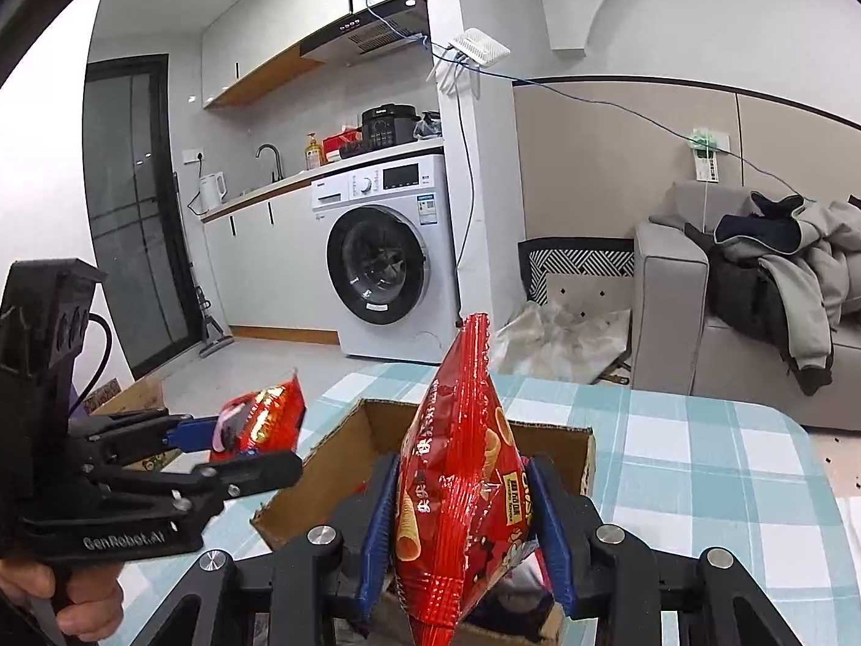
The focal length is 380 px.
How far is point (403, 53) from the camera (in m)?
1.715
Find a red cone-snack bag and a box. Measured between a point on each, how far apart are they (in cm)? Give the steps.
Red cone-snack bag: at (465, 507), depth ≈ 9.1 cm
Box: at (372, 429), depth ≈ 38.9 cm
Difference in the image plane ≈ 10.1 cm
Depth difference = 38.9 − 9.1 = 29.8 cm
Distance = √(difference in the image plane² + depth difference²) = √(10.1² + 29.8²) = 31.5 cm
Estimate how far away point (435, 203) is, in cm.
150.0
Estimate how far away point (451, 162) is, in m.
1.394
